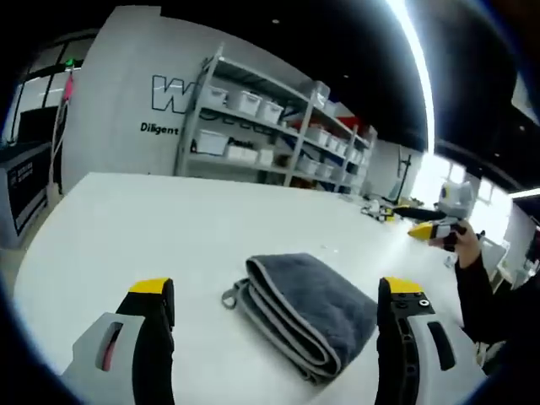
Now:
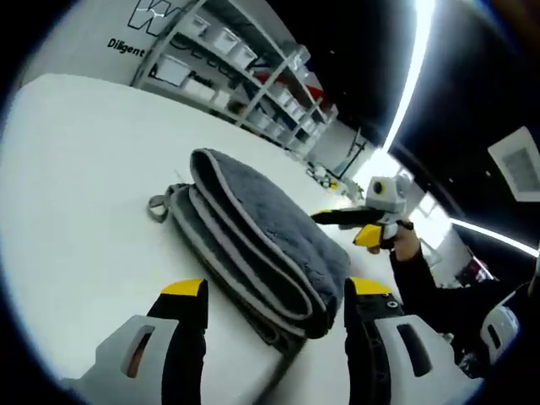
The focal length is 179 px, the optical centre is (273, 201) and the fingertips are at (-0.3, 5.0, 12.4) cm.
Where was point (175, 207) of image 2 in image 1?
[241, 299]
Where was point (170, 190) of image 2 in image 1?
[236, 286]
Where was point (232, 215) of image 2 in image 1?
[277, 303]
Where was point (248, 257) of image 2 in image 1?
[289, 330]
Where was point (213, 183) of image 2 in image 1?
[263, 282]
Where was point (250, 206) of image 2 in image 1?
[290, 295]
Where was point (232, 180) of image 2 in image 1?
[276, 278]
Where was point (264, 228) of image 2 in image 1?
[299, 309]
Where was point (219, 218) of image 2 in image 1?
[269, 305]
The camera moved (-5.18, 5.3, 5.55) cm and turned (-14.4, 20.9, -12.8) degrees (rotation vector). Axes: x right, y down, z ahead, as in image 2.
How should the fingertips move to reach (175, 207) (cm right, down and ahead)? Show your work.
Match in image 1: (241, 299)
Lens distortion: too large to triangulate
Estimated depth ≈ 13.6 cm
Right of the camera ≈ -8.2 cm
Down from the camera ≈ 0.4 cm
From the fingertips = (right, down, depth) - fingertips = (-8.2, 0.4, 13.6) - (-0.3, 5.0, 12.4) = (-7.9, -4.6, 1.2) cm
Between the fingers? no
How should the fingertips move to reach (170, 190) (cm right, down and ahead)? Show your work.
Match in image 1: (236, 286)
Lens distortion: too large to triangulate
Estimated depth ≈ 15.9 cm
Right of the camera ≈ -10.3 cm
Down from the camera ≈ -1.2 cm
From the fingertips = (right, down, depth) - fingertips = (-10.3, -1.2, 15.9) - (-0.3, 5.0, 12.4) = (-10.0, -6.2, 3.5) cm
Between the fingers? no
